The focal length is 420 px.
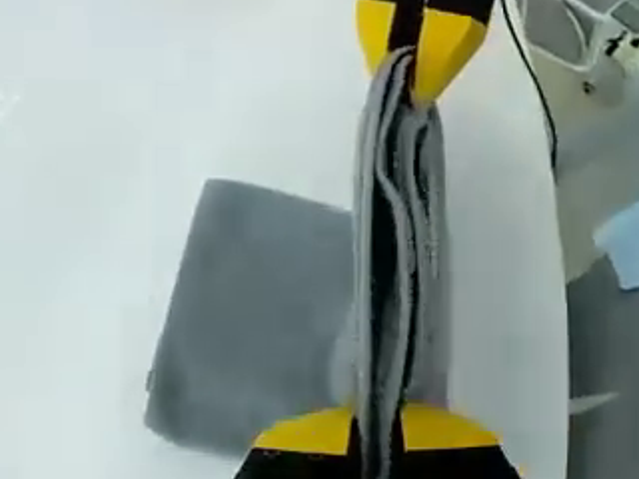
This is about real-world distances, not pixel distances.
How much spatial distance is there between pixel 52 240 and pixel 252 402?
0.194 metres

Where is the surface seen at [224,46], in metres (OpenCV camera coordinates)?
(-0.108, -0.200, 0.412)

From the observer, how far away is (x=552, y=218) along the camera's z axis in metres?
0.378

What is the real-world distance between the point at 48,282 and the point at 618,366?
0.462 meters

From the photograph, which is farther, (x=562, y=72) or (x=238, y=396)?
(x=562, y=72)

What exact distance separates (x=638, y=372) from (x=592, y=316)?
7.4 cm

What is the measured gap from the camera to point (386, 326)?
0.387 feet

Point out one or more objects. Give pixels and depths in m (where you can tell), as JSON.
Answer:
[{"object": "grey towel", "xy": [268, 308], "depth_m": 0.284}, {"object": "white table", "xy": [28, 228]}]

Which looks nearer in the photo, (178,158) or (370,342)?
(370,342)

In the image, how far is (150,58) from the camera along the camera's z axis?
0.387 metres

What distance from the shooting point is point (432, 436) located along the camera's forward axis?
8.6 centimetres

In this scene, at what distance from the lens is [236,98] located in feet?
1.242

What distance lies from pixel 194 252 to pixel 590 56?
4.710ft

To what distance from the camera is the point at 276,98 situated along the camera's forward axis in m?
0.387

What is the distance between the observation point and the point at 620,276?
317 mm

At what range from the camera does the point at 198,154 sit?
34.2cm

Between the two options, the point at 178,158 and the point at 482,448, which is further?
the point at 178,158

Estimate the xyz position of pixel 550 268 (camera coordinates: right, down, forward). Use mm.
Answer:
(210, 29, 349)
